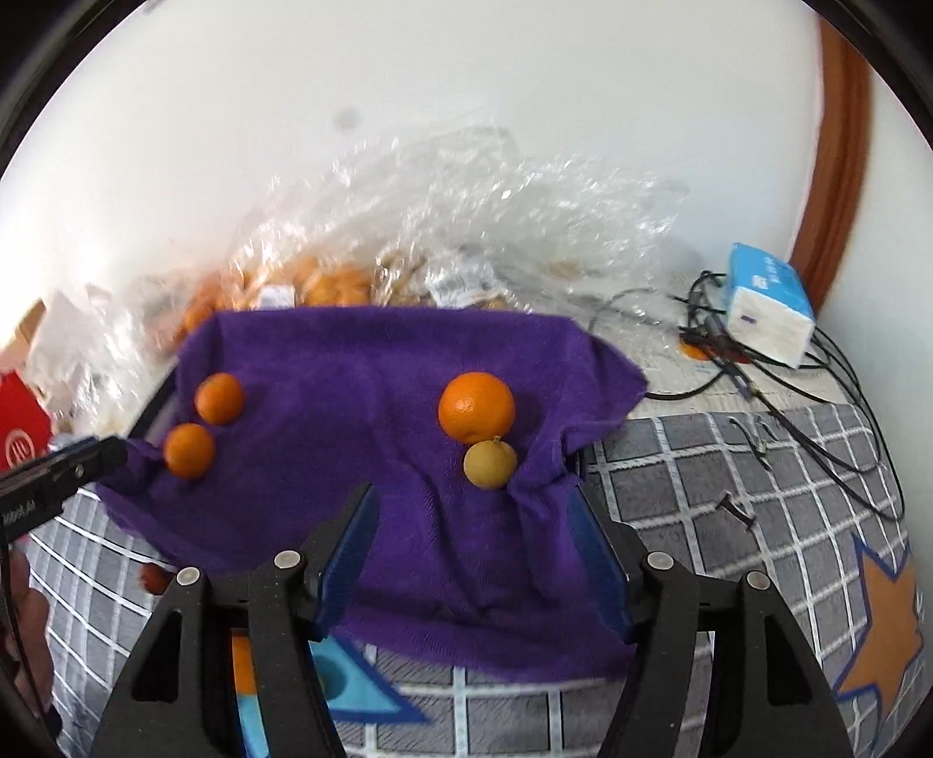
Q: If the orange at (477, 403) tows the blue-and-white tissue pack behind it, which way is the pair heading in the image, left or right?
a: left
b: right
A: a
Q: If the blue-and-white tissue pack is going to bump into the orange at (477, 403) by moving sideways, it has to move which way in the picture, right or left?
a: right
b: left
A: b
